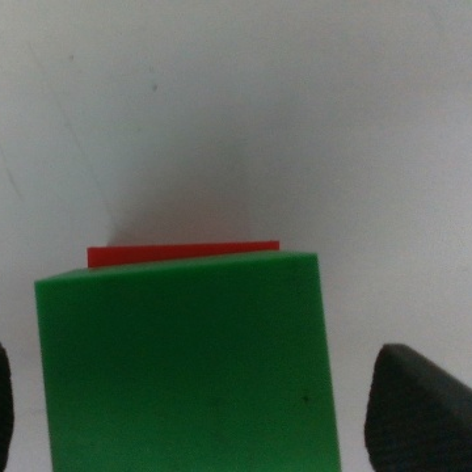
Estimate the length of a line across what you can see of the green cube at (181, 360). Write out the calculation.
Real size ≈ 5.4 cm
Edges: (42, 365), (328, 355)
Size in the image = sqrt((328 - 42)^2 + (365 - 355)^2) = 286 px
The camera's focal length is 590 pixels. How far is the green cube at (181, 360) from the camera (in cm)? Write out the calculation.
Depth = focal length * real size / size in the image = 590 * 5.4 / 286 = 11.1 cm
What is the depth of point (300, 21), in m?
0.199
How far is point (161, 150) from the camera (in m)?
0.200
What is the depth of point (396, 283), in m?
0.201
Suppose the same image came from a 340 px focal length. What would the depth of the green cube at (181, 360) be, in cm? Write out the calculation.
Depth = focal length * real size / size in the image = 340 * 5.4 / 286 = 6.4 cm
